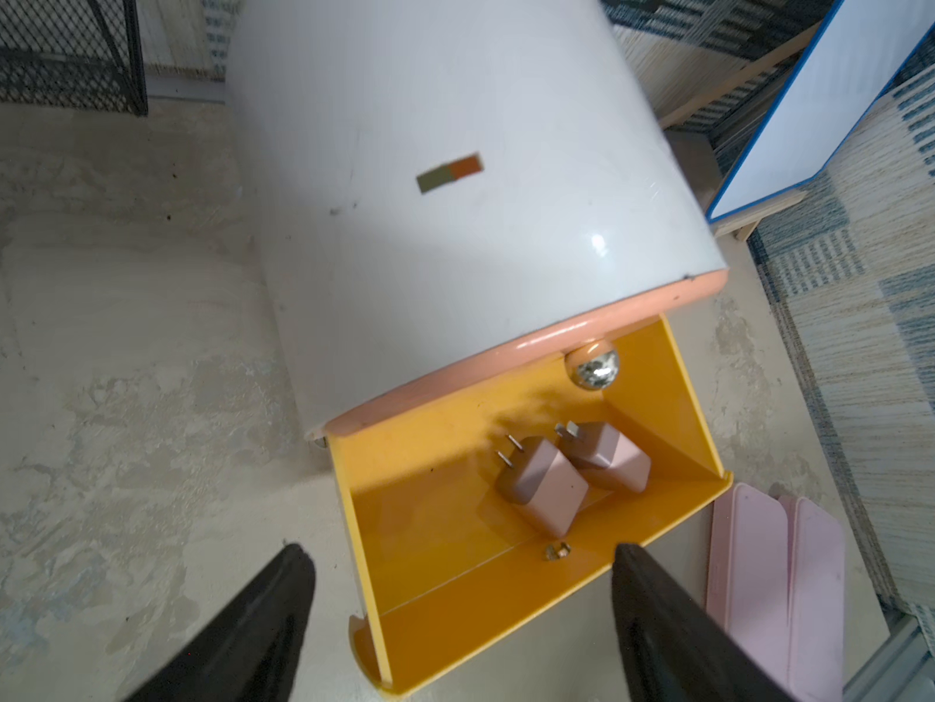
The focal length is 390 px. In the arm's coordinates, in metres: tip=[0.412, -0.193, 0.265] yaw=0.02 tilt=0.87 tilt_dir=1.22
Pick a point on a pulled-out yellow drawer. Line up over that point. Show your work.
Pulled-out yellow drawer: at (459, 576)
Spot straight below the gripper: (366, 519)
Error right in the image ~ 0.058 m
Error up in the image ~ -0.032 m
Image right, in the arm's axes = (cos(yaw), sin(yaw)) = (cos(0.02), sin(0.02)) = (1.000, 0.020)
Image up, in the arm's axes = (-sin(yaw), cos(yaw)) = (-0.020, 1.000)
Move = error right * image right + error up * image up = 0.058 * (1.000, 0.020) + (-0.032) * (-0.020, 1.000) = (0.059, -0.031) m
Target = tip + move = (0.412, -0.193) + (0.059, -0.031) = (0.471, -0.224) m
Length of the move = sqrt(0.059**2 + (-0.031)**2) = 0.067 m
Lined up before moving (within 0.02 m)? 0.067 >= 0.02, so no
